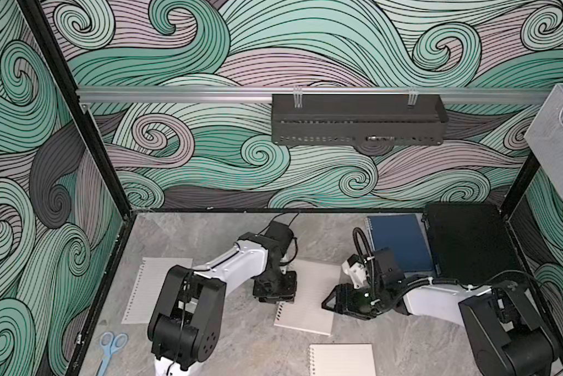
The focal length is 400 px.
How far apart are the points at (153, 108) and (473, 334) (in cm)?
90.3
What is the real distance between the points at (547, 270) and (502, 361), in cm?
69.6
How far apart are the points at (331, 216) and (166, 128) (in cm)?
53.1
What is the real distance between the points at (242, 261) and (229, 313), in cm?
35.6
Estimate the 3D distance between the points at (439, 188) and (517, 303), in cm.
72.7
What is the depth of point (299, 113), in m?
0.95
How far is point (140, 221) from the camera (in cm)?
121.0
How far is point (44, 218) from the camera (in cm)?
89.1
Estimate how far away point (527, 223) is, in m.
1.18
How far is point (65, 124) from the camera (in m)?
0.97
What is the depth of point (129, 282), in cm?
106.8
